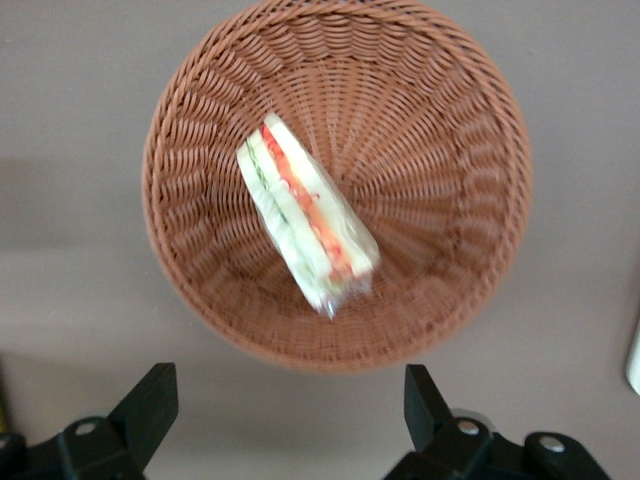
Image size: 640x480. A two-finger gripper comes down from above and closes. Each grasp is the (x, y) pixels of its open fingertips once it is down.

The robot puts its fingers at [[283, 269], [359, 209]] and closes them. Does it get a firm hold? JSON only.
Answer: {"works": true}

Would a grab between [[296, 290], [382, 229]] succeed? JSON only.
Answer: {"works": true}

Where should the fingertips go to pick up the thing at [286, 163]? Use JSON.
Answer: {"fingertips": [[277, 267], [355, 196]]}

